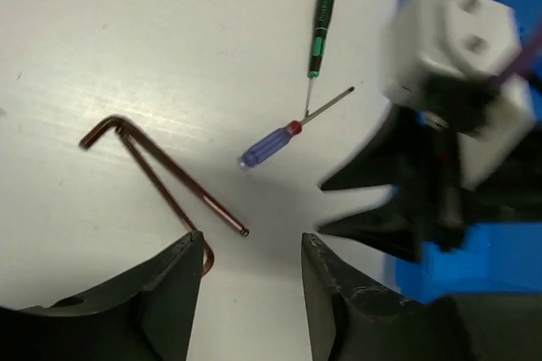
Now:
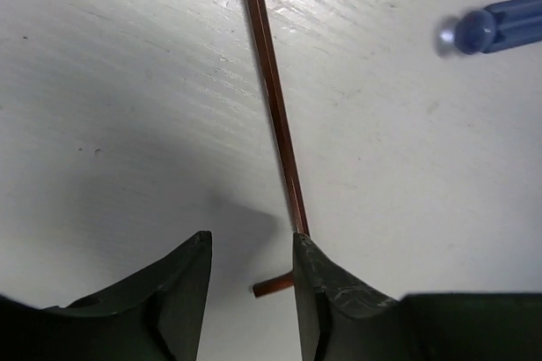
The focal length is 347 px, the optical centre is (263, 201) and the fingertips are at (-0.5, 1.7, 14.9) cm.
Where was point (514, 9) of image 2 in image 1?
[255, 148]
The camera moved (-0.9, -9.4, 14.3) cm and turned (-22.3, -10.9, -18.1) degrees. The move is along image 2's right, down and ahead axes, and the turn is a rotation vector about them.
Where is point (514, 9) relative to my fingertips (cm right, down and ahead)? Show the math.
In image 1: (255, 148)
Lens distortion: small
Without the rotation = (255, 148) rotated by (22.3, 10.9, 18.1) degrees = (369, 4)
Shift in x = 369 − 514 = -145 px
Pixels from centre = 369 − 263 = 106 px
Depth = (focal length × move right − pixels from centre × move ahead) ÷ shift = (347 × (-0.9) − 106 × 14.3) ÷ (-145) = (-312.3 − 1515.8) ÷ (-145) = -1828.1 ÷ (-145) = 12.6 cm
Right of the camera ≈ 9.2 cm
Down from the camera ≈ -7.1 cm
From the fingertips = (right, down, depth) − fingertips = (9.2, -7.1, 12.6) − (-0.5, 1.7, 14.9) = (9.7, -8.8, -2.3) cm
Between the fingers? no
